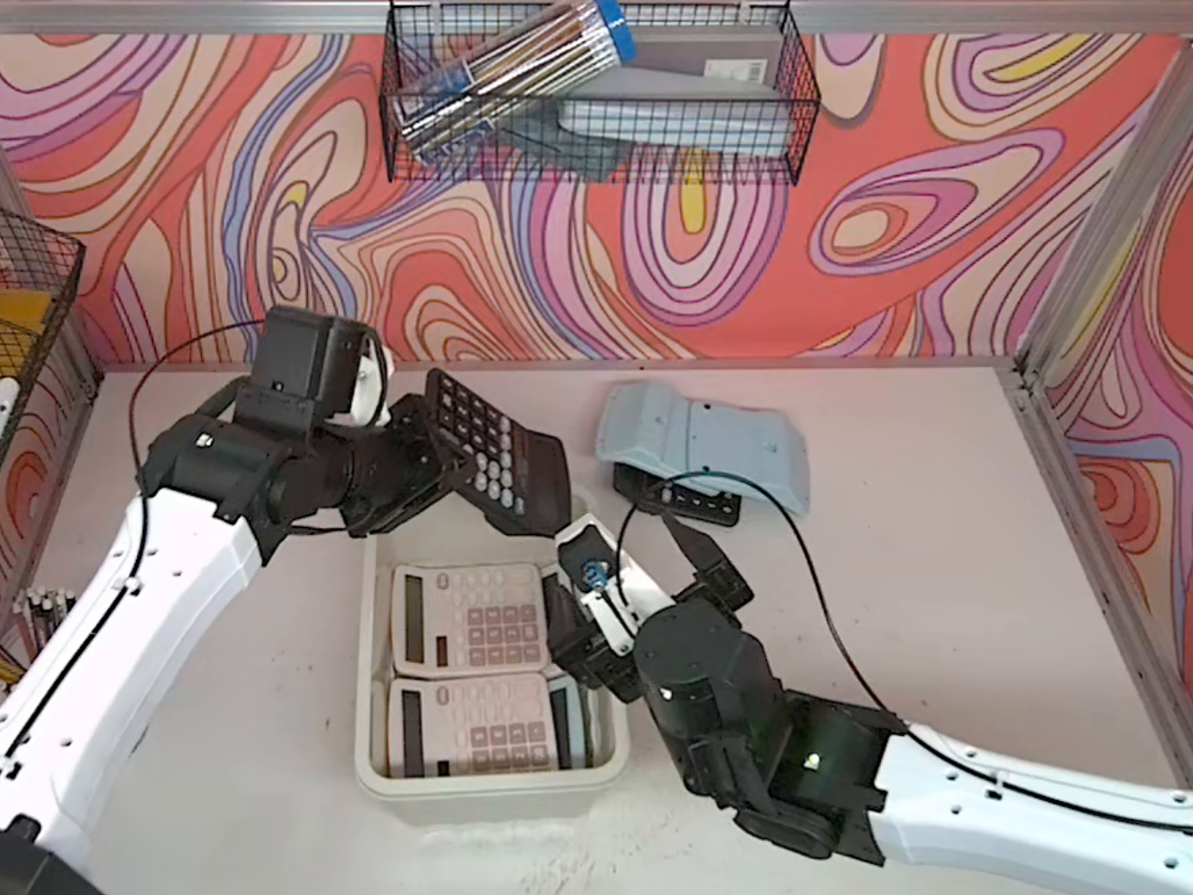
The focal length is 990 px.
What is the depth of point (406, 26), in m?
0.900
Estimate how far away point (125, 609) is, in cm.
48.1
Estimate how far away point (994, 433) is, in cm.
117.2
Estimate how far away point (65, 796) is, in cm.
42.6
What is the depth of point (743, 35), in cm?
89.7
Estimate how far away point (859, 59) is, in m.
0.978
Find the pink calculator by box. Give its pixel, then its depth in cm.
(439, 727), 88.6 cm
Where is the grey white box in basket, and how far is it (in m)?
(682, 86), 0.899 m
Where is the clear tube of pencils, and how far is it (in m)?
(557, 52), 0.799 m
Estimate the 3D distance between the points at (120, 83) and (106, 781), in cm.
76.7
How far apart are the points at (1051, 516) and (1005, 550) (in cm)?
7.6
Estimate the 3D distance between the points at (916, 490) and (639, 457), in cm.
31.8
